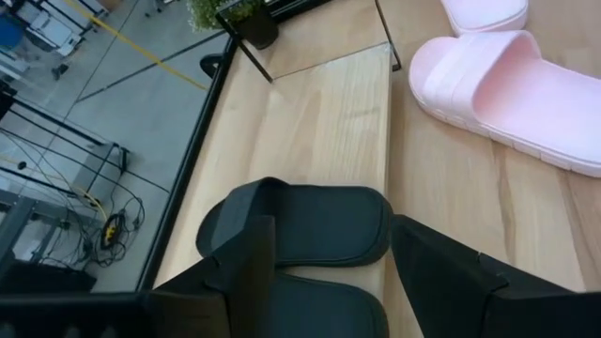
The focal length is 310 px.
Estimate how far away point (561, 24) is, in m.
0.344
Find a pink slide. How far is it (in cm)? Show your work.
Location: (505, 95)
Endpoints: (497, 140), (536, 43)
Apparent size = √((536 - 497)² + (140 - 43)²) = 105 px
Physical size ≈ 10.1 cm
Depth = focal length · physical size / apparent size = 310 · 10.1 / 105 = 29.8 cm
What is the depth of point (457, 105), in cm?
31.0
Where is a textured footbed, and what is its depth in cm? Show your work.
Location: (332, 219)
Endpoints: (318, 265), (320, 187)
Apparent size = √((320 - 318)² + (265 - 187)²) = 78 px
Physical size ≈ 7.8 cm
Depth = focal length · physical size / apparent size = 310 · 7.8 / 78 = 31.0 cm
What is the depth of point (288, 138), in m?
0.424
